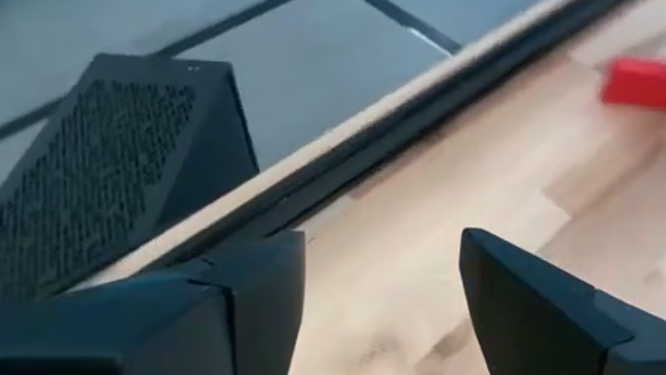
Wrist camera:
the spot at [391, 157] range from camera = 30 cm
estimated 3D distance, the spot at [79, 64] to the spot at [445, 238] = 186 cm
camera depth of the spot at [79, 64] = 176 cm
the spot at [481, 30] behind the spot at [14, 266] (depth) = 114 cm
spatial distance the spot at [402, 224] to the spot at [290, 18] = 171 cm
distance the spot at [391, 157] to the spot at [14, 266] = 52 cm
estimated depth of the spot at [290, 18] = 183 cm
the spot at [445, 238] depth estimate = 26 cm
